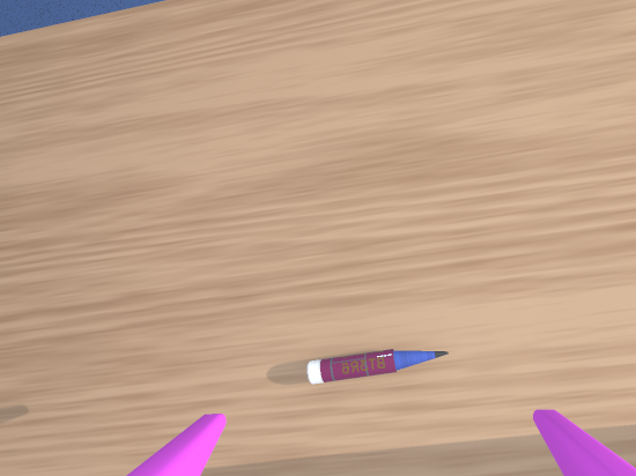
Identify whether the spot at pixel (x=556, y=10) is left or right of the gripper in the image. Right.
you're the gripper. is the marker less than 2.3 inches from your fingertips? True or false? False.
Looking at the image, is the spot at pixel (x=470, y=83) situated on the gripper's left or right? Right.
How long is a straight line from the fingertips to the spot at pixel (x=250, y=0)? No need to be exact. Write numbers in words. Twelve inches.
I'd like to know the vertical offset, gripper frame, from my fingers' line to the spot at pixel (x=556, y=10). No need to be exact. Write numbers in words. Seven inches up.
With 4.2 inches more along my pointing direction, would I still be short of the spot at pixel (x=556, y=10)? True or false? True.
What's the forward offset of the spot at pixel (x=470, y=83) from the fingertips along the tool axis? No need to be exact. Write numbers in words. Seven inches.
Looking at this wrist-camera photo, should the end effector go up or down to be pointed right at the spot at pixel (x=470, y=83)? Up.
